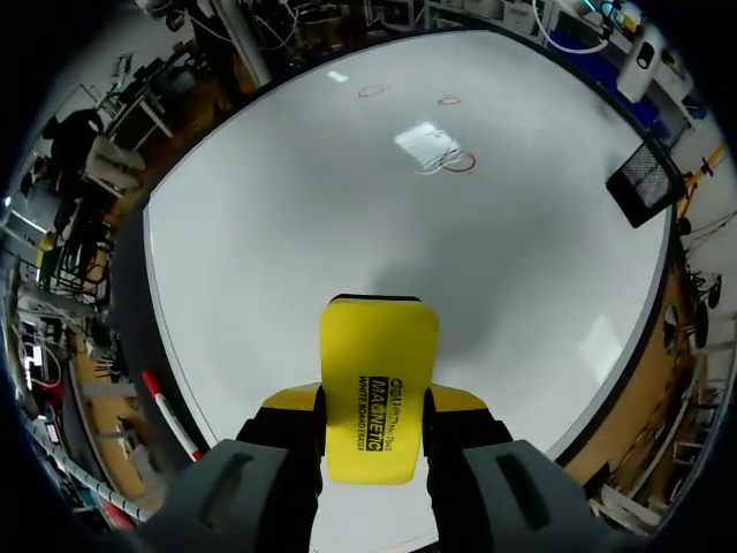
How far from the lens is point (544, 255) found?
170mm

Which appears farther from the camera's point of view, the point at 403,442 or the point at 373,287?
the point at 373,287

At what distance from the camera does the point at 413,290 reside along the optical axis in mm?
176

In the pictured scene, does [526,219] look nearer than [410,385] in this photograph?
No

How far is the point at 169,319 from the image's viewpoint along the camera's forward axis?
7.76 inches

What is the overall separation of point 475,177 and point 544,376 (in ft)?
0.595

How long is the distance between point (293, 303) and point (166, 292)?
0.592 feet

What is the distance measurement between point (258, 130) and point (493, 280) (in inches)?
12.82

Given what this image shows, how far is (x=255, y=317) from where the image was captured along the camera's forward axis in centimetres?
18.5

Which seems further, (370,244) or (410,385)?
(370,244)

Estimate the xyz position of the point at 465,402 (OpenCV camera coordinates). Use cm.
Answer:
(3.5, 4.7, 8.1)

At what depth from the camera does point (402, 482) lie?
9.2cm

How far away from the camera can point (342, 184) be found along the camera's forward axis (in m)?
0.207

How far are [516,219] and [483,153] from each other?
0.257 feet

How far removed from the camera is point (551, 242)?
172 millimetres

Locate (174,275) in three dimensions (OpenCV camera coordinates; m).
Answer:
(-0.231, -0.007, 0.210)

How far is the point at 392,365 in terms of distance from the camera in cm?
9.3
